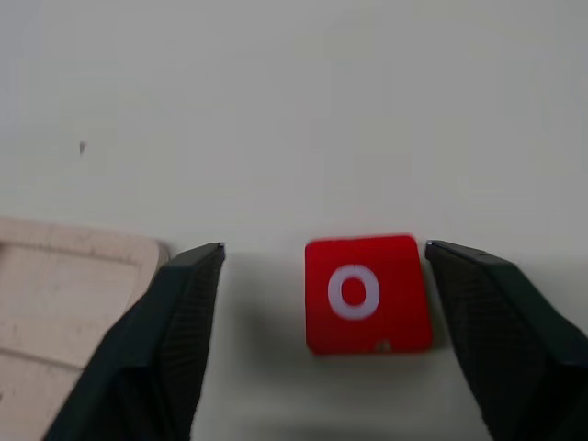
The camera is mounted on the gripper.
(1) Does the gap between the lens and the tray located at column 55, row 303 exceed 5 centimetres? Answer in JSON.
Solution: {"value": true}
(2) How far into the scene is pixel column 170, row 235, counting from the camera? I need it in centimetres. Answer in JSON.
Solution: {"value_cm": 11.6}
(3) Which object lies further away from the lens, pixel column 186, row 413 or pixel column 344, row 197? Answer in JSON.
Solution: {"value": "pixel column 344, row 197"}
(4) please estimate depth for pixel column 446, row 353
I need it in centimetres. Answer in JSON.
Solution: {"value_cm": 9.5}
